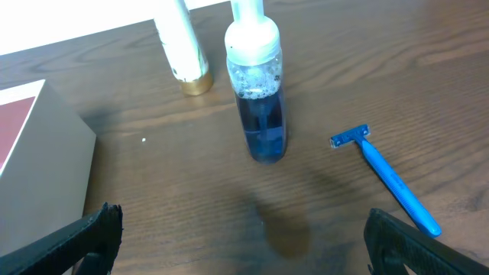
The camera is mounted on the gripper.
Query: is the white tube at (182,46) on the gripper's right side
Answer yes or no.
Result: no
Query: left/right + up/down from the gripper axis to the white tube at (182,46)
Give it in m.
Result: 0.073 metres to the left / 0.047 metres up
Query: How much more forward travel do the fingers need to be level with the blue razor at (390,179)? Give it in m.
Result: 0.106 metres
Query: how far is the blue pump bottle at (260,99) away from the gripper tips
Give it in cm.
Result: 11.7 centimetres
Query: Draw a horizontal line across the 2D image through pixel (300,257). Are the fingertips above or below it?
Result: above
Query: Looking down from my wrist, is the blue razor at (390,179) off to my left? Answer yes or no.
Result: no
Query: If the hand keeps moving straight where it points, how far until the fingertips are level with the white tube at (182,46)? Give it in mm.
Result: 242 millimetres
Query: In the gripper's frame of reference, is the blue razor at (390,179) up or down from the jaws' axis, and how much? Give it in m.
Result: 0.050 metres down
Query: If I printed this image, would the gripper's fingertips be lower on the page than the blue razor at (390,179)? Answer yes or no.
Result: yes
